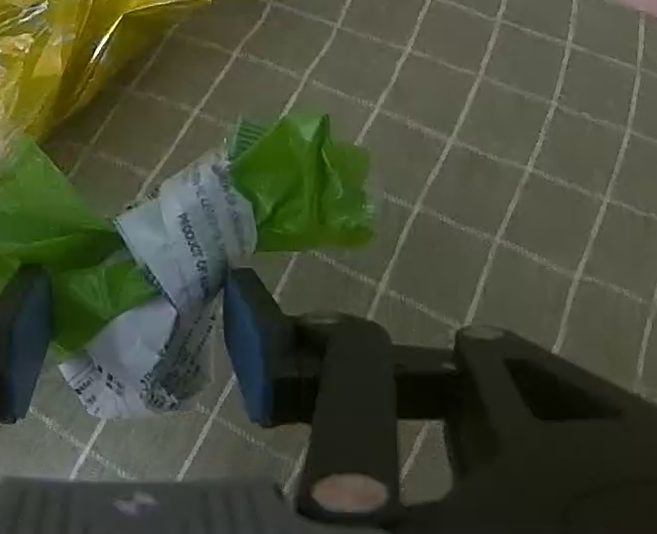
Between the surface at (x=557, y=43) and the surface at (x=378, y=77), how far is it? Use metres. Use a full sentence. The estimated distance from the surface at (x=557, y=43) to the surface at (x=378, y=77) is 0.073 m.
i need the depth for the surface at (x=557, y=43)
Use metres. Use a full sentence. Relative to the camera, the surface at (x=557, y=43) sits at a depth of 0.269 m.
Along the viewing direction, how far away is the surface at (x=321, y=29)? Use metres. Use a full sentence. In this image, the depth of the surface at (x=321, y=29) is roughly 0.278 m.
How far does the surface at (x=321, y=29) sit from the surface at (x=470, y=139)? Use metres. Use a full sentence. Going straight from the surface at (x=470, y=139) to the surface at (x=321, y=29) covers 0.075 m.
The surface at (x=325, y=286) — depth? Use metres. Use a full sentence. Relative to the camera, the surface at (x=325, y=286) sits at a depth of 0.236 m.
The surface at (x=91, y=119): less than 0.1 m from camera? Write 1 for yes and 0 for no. 0
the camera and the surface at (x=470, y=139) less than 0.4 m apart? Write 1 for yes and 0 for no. 1
